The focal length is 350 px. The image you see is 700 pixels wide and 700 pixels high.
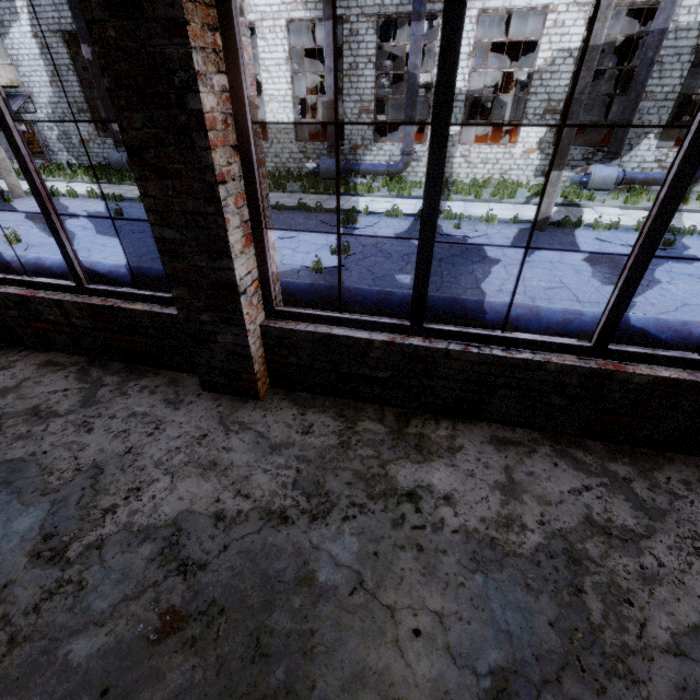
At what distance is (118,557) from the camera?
210 centimetres

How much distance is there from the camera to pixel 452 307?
4.64 meters

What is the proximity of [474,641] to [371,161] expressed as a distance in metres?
21.5

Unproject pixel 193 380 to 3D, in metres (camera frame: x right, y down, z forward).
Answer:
(-1.55, 0.30, 3.46)

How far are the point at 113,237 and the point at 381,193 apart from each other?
11.5 m

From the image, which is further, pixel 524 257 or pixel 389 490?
pixel 524 257

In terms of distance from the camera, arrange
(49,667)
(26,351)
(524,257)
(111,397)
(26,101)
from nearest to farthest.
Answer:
1. (49,667)
2. (111,397)
3. (26,351)
4. (524,257)
5. (26,101)

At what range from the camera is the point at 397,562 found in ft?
6.79

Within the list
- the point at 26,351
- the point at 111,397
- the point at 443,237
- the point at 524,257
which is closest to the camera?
the point at 111,397

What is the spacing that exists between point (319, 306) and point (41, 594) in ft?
12.6

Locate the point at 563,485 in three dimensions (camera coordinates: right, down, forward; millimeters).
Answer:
(1524, 963, 2494)

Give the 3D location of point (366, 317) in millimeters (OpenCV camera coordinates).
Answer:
(138, -263, 2857)

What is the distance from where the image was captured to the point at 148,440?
2.83m

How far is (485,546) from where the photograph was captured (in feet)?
7.04

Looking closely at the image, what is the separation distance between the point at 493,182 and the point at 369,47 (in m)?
9.00

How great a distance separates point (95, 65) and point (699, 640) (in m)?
28.9

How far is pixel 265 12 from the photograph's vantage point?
1708cm

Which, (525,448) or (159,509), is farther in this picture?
(525,448)

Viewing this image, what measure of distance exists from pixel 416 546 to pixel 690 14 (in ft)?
75.6

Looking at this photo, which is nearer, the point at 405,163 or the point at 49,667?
the point at 49,667

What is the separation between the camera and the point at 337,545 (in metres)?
2.15

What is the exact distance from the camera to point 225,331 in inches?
112

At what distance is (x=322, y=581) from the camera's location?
6.53 feet
